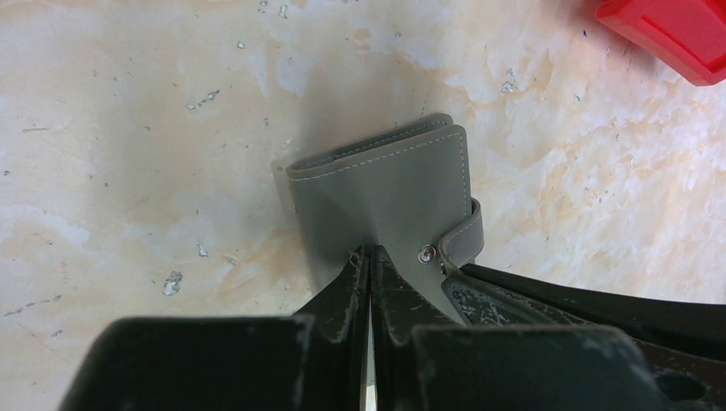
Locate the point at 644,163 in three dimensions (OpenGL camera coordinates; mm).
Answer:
(201, 31, -267)

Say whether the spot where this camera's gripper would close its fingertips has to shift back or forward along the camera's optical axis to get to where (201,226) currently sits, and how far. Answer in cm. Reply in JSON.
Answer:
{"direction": "back", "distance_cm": 2.0}

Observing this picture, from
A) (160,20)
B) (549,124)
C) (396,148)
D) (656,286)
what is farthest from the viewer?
(656,286)

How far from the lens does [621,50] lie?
0.729ft

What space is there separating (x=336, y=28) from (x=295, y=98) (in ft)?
0.099

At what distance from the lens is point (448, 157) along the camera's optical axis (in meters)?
0.153

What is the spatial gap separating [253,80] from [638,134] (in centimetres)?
26.0

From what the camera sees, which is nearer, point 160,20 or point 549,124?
point 160,20

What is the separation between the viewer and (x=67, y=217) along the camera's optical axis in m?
0.110

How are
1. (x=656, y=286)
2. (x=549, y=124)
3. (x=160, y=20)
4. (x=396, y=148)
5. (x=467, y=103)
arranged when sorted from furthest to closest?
(x=656, y=286) → (x=549, y=124) → (x=467, y=103) → (x=396, y=148) → (x=160, y=20)

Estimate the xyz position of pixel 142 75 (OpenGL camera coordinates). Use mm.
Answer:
(-69, 39, -111)

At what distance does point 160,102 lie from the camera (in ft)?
0.377

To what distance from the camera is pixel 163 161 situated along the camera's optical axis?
0.391 ft

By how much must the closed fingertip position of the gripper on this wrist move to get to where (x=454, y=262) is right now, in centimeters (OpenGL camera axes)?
(3.8, -0.6, -1.7)

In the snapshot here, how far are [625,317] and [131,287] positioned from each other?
15.8 centimetres

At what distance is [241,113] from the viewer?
0.417 feet

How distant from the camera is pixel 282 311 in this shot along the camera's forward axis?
15.3 cm

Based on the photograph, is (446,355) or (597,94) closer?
(446,355)

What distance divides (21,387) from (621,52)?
320 mm

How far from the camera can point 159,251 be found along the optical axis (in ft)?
0.410

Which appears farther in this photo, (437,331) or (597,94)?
(597,94)

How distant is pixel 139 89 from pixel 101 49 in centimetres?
1.3

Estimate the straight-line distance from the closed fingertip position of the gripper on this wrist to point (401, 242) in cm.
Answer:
1.4

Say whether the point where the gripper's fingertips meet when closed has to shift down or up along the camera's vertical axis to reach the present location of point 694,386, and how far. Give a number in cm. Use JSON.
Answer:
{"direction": "down", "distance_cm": 2.2}

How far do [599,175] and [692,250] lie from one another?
0.200 m

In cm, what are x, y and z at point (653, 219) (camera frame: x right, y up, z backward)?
(23.0, -1.1, -29.5)

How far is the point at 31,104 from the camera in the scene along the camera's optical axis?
0.100 metres
